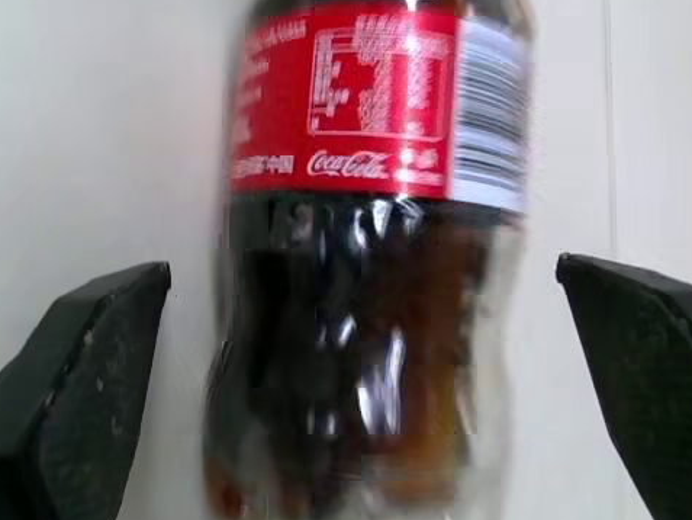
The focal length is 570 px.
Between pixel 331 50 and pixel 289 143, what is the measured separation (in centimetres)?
1.8

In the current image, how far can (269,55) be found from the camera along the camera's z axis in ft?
0.340

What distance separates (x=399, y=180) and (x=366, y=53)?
22mm

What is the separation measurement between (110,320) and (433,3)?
0.241 ft

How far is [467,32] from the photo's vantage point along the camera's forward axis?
0.325 ft

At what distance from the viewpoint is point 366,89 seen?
96mm

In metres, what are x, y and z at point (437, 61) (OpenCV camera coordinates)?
(0.016, -0.034, 0.097)

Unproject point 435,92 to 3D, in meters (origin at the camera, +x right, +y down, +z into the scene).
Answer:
(0.015, -0.029, 0.097)

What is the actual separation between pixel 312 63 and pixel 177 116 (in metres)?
0.037

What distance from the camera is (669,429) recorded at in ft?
0.246

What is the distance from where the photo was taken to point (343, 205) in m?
0.097

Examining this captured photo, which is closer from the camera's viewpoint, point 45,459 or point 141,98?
point 45,459

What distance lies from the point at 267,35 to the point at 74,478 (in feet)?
0.263

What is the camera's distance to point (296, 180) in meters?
0.099

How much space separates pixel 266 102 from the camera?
4.07 inches

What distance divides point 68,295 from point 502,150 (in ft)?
0.252

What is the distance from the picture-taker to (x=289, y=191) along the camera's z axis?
9.9 cm

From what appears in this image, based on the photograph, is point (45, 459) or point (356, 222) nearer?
point (45, 459)

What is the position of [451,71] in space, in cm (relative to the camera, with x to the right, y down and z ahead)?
(1.8, -3.2, 9.8)

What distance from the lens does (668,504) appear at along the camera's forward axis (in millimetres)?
78

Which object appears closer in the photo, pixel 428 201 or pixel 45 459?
pixel 45 459
